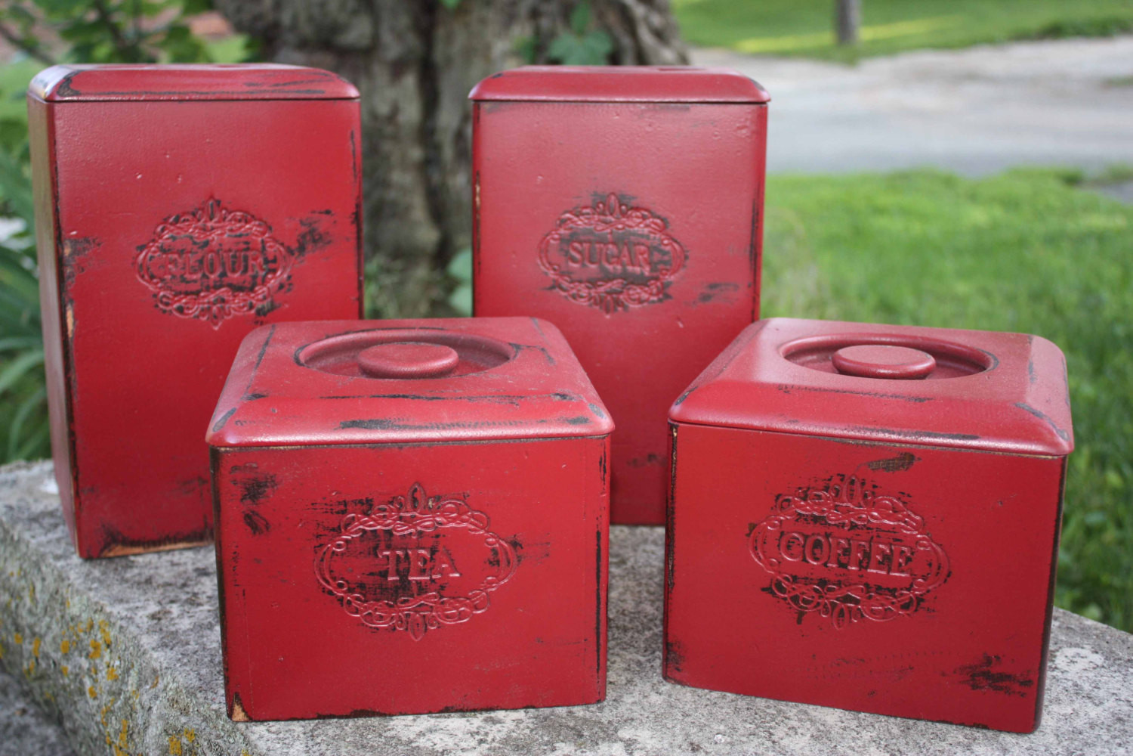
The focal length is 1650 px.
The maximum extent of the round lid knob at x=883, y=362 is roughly 0.047m.
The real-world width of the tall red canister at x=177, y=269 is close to 0.169m.
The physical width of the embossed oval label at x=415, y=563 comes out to 0.086m.
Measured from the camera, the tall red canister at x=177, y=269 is 0.845m away.
